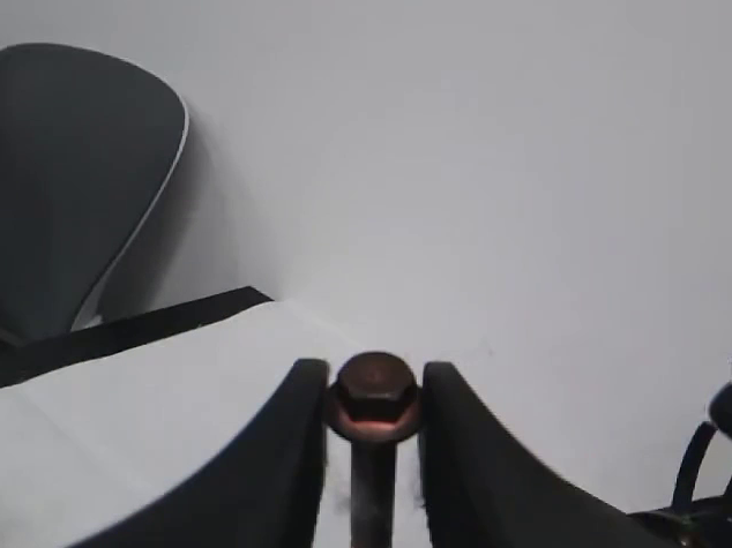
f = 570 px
Which is the far one, the rust-coloured bolt at 372,395 or pixel 491,182?
pixel 491,182
the depth at pixel 535,164? (in centimetres) Digits only.
61.0
Where along the depth axis is pixel 370,525, counting from the camera? (in centimetres) Digits only.
11.8
What's the range from the camera to pixel 650,340? (in centimetres) Digits only.
59.3
